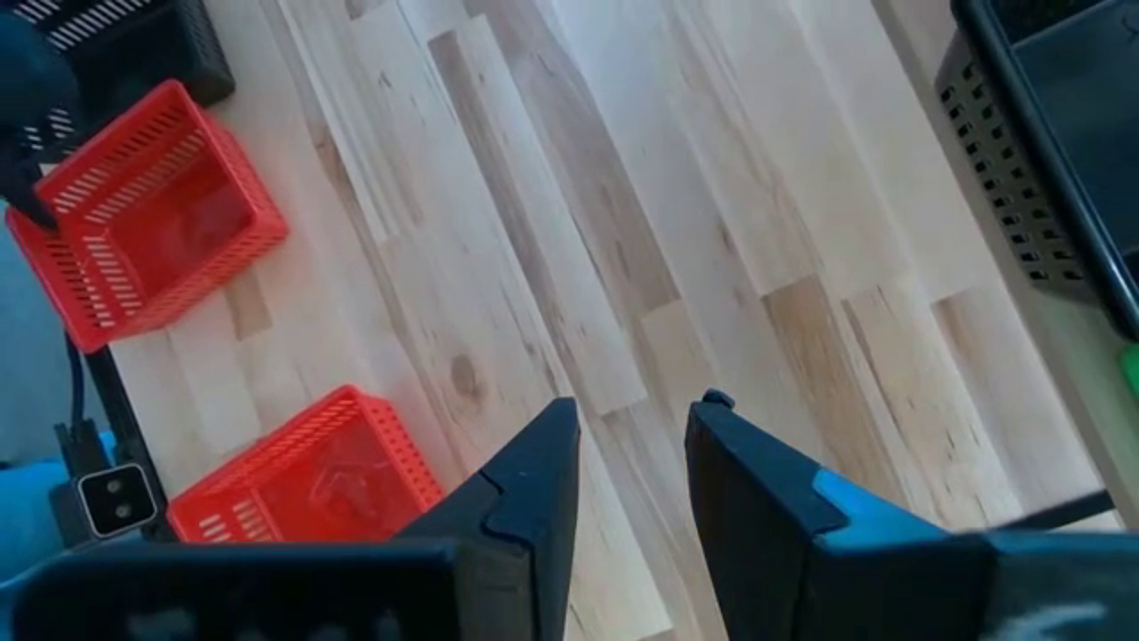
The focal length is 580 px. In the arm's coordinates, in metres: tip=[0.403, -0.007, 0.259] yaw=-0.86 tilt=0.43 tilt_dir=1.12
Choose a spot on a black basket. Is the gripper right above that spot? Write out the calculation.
Black basket: pixel (1061, 243)
Spot straight below the gripper: (670, 367)
Gap right in the picture: about 0.116 m
Gap up in the picture: about 0.045 m
Picture right, in the arm's axes = (cos(yaw), sin(yaw)) = (cos(-0.86), sin(-0.86)) = (0.652, -0.758)
Picture up, in the arm's axes = (-sin(yaw), cos(yaw)) = (0.758, 0.652)
Move = gap right * picture right + gap up * picture up = 0.116 * (0.652, -0.758) + 0.045 * (0.758, 0.652) = (0.110, -0.059) m
New position = tip + move = (0.403, -0.007) + (0.110, -0.059) = (0.513, -0.066) m
Distance to move = sqrt(0.110^2 + (-0.059)^2) = 0.125 m
Lined up (within 0.02 m)? 0.125 >= 0.02, so no
